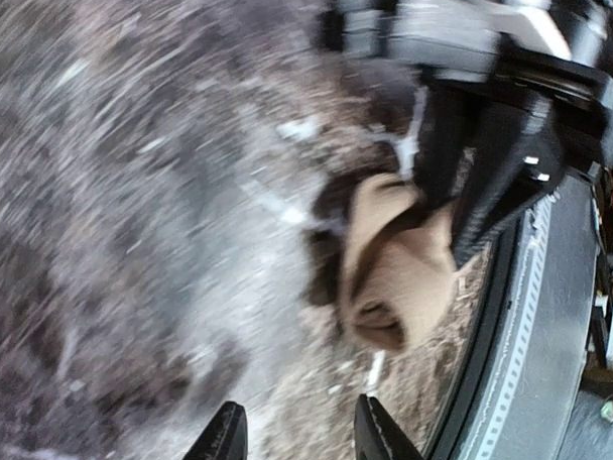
**Question:** the depth at point (74,342) (m)? Leave out the unit.
**Answer:** 0.088

**Question:** the depth at point (460,38) (m)? Leave out the unit.
**Answer:** 0.084

**Question:** the depth at point (277,455) (m)? Leave out the unit.
**Answer:** 0.126

**Question:** the depth at point (254,278) (m)? Leave out the unit.
**Answer:** 0.127

**Question:** the depth at point (65,352) (m)? Leave out the unit.
**Answer:** 0.086

**Question:** the depth at point (513,382) (m)? Leave out the unit.
**Answer:** 0.257

